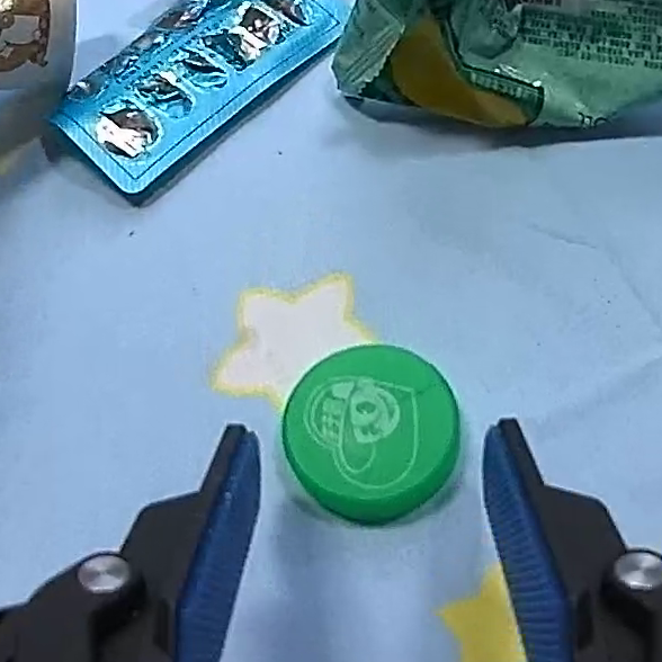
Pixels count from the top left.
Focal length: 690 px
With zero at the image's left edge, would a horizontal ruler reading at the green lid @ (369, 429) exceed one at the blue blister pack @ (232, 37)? Yes
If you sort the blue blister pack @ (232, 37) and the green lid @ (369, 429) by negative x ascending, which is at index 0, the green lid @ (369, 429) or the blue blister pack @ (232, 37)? The green lid
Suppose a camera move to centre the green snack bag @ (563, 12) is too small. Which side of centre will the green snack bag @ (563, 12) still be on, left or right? Right
